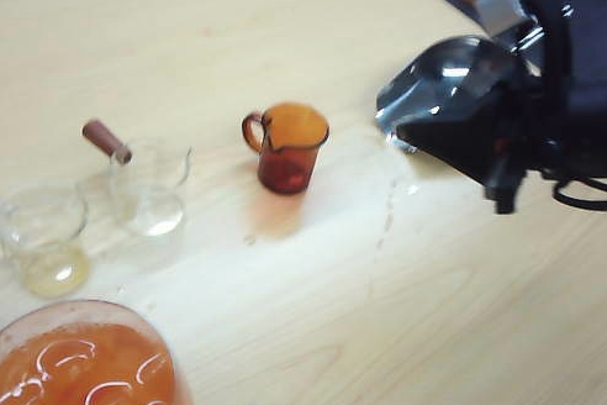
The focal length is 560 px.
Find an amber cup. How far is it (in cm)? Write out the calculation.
Location: (295, 129)
Opposite edges: (277, 105), (305, 188)
Apparent size = √((305 - 277)² + (188 - 105)²) = 88 px
Actual size ≈ 7.7 cm
Distance from the camera = focal length × actual size / apparent size = 560 × 7.7 / 88 = 49.0 cm
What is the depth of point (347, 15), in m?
0.716
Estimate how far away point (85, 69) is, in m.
0.572
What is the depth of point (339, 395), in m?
0.395
